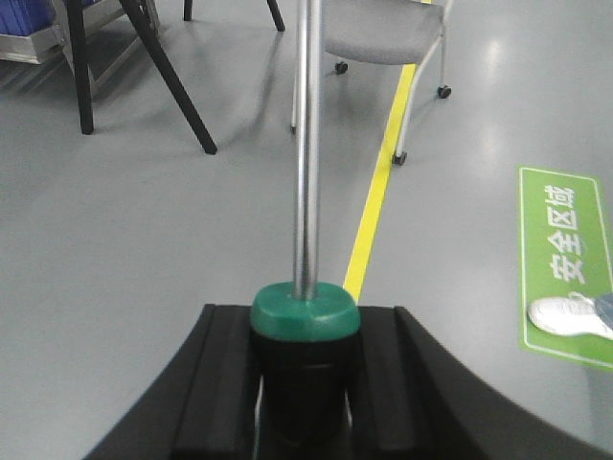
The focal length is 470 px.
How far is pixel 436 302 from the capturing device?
1390 millimetres

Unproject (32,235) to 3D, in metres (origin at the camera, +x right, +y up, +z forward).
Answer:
(-0.907, -0.072, 1.596)

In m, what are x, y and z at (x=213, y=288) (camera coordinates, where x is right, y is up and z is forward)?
(-0.277, -0.227, 1.435)

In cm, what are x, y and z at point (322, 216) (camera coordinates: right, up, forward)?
(5.9, -0.8, 162.6)

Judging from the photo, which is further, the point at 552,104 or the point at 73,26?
the point at 552,104

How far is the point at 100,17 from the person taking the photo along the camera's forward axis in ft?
6.973

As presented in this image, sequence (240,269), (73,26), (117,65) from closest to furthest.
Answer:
(240,269), (73,26), (117,65)

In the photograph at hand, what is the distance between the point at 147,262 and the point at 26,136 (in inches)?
35.85

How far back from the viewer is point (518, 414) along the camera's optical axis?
0.076 meters

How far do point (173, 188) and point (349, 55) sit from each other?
0.774 meters

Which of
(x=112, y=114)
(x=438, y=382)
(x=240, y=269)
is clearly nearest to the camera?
(x=438, y=382)

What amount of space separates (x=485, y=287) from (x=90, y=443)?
44.22 inches

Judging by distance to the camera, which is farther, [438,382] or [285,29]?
[285,29]

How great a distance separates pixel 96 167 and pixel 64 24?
0.576 m

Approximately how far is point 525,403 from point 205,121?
1.527 m

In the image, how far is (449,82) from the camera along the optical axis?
7.125 ft

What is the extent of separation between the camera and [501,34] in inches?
97.52

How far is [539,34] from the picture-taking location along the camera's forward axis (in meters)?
2.473

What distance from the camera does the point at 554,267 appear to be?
147.1 cm

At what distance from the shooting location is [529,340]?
1308mm

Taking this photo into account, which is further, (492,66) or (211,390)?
(492,66)

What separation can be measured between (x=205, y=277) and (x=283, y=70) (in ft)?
3.940

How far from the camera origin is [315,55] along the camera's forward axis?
10.7cm
